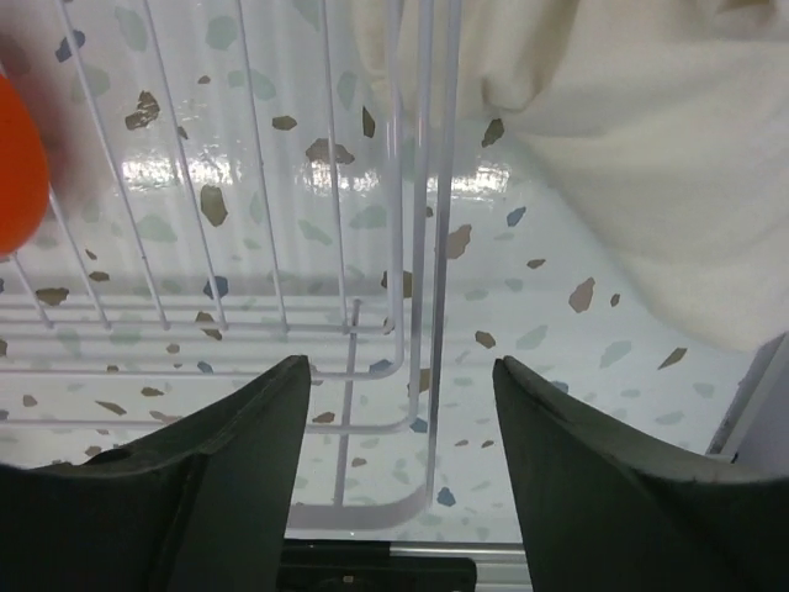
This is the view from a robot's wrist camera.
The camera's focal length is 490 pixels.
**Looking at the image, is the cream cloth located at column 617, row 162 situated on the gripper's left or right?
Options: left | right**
right

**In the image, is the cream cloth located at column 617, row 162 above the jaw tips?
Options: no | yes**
yes

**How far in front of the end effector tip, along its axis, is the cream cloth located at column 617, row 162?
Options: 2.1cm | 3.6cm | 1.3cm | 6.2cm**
6.2cm

